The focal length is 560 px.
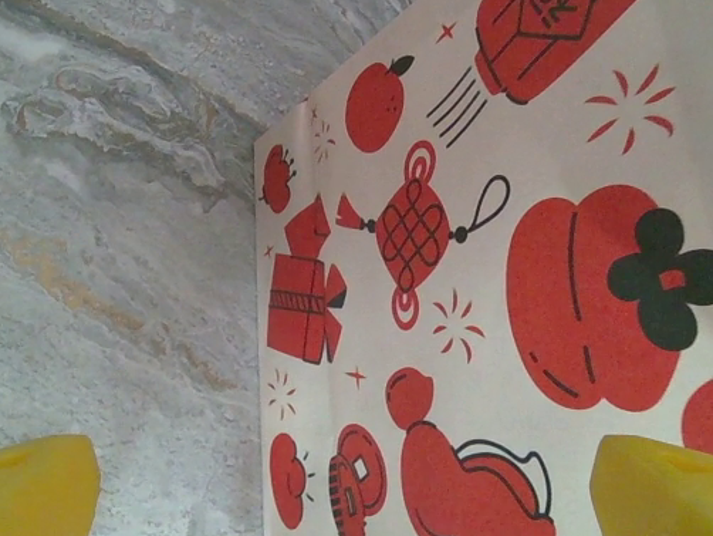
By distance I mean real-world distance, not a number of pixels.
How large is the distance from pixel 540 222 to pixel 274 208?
158 millimetres

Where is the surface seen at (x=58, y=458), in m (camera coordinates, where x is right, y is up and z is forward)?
(-0.044, -0.028, 0.081)

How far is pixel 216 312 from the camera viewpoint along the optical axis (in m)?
0.28

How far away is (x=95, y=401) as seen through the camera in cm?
23.4

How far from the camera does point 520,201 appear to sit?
161mm

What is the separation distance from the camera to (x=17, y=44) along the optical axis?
0.24m

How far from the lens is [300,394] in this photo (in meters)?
0.26

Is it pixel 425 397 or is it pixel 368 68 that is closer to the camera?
pixel 425 397

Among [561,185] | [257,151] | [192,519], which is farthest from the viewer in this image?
[257,151]

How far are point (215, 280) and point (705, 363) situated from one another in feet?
0.71

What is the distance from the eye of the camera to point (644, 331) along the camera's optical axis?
5.18 inches

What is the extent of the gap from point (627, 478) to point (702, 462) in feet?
0.03

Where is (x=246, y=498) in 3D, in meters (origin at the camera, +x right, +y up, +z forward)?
(-0.053, -0.110, 0.267)

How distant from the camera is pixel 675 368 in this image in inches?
4.96

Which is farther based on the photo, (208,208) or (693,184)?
(208,208)

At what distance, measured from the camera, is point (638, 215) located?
134 millimetres

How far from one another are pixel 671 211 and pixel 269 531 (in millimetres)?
228

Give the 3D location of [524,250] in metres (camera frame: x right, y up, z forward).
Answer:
(0.047, 0.005, 0.159)

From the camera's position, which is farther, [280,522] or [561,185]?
[280,522]

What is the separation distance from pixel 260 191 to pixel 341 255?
86 millimetres

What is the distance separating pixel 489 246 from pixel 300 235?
0.374 ft

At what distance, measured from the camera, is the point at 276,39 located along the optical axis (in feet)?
1.10

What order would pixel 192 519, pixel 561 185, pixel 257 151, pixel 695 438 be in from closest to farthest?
1. pixel 695 438
2. pixel 561 185
3. pixel 192 519
4. pixel 257 151
